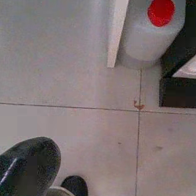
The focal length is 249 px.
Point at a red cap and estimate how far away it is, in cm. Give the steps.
Location: (153, 21)
Endpoints: (149, 6), (172, 17)
Apparent size = √((172 - 149)² + (17 - 6)²) = 25 px
Actual size ≈ 4.3 cm
Distance from the camera = focal length × actual size / apparent size = 249 × 4.3 / 25 = 42.8 cm
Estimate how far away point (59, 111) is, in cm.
61.2
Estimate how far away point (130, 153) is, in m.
0.63
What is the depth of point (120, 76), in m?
0.62
